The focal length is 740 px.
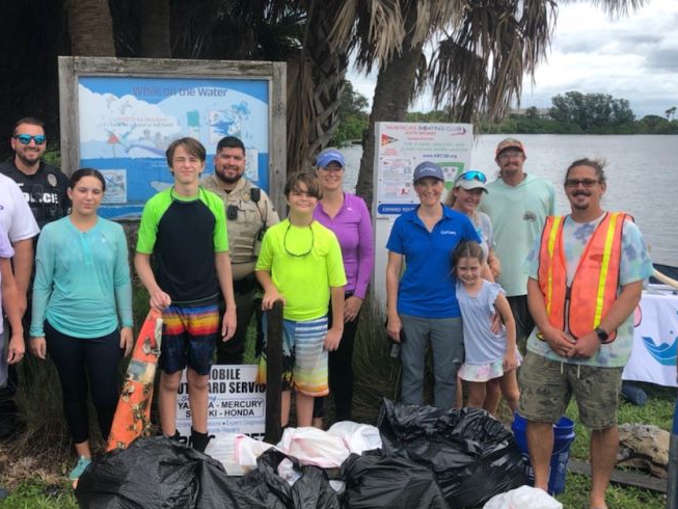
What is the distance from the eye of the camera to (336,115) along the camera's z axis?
760cm

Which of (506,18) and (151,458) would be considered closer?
(151,458)

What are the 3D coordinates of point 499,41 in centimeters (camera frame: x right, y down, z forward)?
(163, -217, 757)

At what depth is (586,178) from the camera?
11.9 ft

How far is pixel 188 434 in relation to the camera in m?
4.31

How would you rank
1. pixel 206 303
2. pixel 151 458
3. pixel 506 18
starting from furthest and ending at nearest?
pixel 506 18 → pixel 206 303 → pixel 151 458

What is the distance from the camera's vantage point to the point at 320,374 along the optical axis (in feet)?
13.8

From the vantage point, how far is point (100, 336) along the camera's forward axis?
144 inches

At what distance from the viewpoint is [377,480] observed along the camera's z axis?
11.8ft

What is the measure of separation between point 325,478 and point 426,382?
1.46 meters

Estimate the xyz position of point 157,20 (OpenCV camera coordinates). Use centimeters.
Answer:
(-175, -226, 692)

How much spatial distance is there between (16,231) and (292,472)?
1813 millimetres

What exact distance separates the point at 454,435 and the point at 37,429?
2.29 metres

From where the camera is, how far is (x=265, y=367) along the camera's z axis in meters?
4.29

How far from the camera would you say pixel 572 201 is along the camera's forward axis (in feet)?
12.0

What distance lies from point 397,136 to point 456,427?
2.59 metres

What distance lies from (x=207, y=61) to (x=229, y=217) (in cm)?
140

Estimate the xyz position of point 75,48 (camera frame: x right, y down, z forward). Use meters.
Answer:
(-2.16, -1.69, 5.84)

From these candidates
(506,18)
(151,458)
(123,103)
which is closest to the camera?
(151,458)

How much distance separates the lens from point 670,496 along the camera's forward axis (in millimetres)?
2912

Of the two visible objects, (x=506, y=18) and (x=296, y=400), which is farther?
(x=506, y=18)

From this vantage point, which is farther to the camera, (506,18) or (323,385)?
(506,18)

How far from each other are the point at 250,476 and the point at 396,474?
69cm
